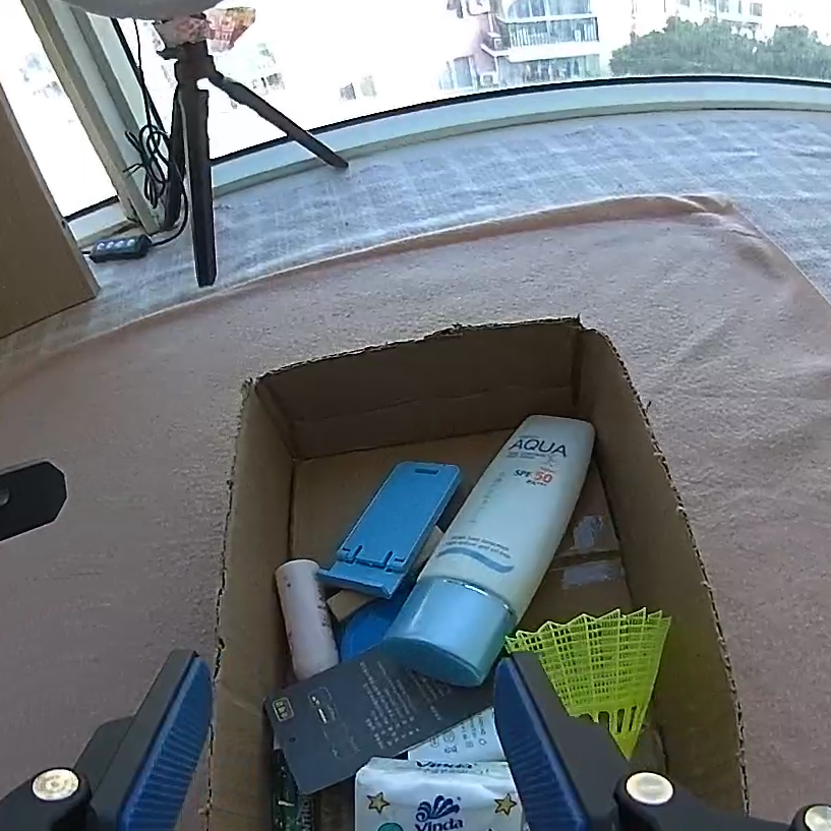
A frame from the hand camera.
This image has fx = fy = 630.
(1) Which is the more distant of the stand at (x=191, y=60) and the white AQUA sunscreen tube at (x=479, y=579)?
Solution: The stand, by depth.
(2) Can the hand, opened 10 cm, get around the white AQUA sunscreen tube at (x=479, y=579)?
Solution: yes
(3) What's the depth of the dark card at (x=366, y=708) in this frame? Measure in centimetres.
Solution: The dark card at (x=366, y=708) sits about 22.5 cm away.
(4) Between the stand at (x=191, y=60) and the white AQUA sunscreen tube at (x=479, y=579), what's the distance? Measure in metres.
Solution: approx 0.420 m
